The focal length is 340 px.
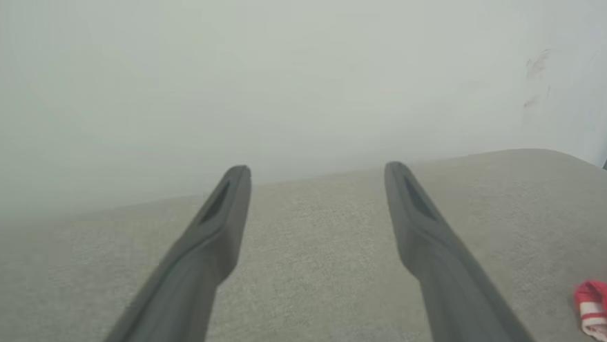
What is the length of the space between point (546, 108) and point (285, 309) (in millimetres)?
826

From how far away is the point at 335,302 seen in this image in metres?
0.247

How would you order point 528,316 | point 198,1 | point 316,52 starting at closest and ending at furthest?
point 528,316 → point 198,1 → point 316,52

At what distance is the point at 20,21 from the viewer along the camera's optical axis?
1.267 feet

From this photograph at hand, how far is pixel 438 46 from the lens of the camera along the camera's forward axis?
576 millimetres

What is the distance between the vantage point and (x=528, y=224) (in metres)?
0.335

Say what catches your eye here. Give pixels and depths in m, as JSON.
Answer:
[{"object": "pale wall", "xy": [308, 36], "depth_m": 0.496}]

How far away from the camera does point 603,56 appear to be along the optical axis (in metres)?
0.749

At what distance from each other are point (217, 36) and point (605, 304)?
1.616ft

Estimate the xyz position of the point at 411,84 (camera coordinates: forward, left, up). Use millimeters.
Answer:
(593, -195, 158)

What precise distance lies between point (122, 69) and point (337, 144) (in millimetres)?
337

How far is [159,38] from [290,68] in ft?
0.585

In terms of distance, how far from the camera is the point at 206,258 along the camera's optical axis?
0.078 m

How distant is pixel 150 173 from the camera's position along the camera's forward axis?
20.15 inches

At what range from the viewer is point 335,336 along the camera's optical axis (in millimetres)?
224

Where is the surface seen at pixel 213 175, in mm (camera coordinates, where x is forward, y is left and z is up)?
(543, 139, -5)

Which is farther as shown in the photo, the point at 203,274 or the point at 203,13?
the point at 203,13
